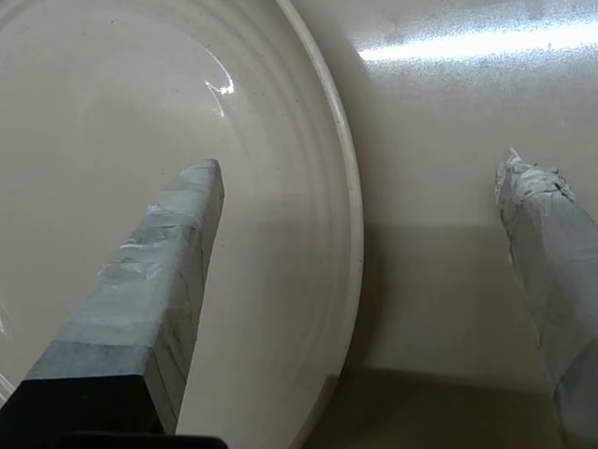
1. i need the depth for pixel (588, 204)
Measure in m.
0.137
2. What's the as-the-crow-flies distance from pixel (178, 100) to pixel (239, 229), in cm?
4.8
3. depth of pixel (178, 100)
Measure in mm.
178
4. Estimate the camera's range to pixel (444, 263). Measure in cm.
15.3
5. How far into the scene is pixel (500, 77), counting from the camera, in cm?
14.2
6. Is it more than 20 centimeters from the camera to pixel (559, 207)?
Nope.
